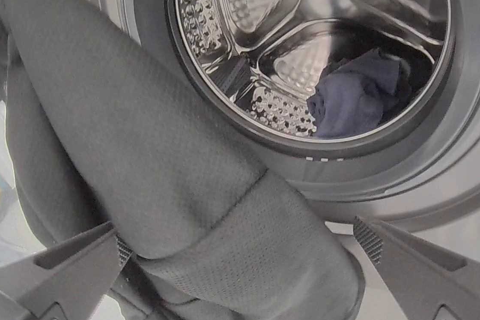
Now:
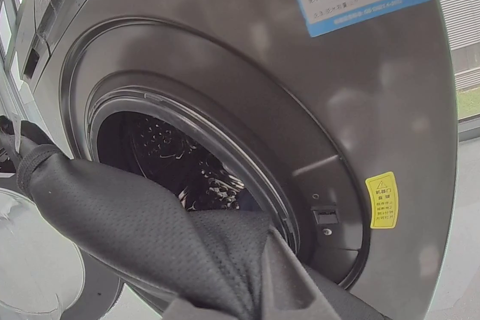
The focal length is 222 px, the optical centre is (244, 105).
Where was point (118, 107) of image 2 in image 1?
out of view
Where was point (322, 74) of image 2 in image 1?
out of view
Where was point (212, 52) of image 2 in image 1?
out of view
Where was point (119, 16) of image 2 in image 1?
out of view
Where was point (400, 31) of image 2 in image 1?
out of view
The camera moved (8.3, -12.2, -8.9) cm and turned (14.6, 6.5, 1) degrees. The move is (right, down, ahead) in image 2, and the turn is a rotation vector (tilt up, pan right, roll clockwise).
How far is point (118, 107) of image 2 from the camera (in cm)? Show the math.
In image 1: out of view, so can't triangulate
Estimated depth: about 21.6 cm
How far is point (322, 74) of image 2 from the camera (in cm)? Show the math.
In image 1: out of view, so can't triangulate
Estimated depth: about 12.0 cm
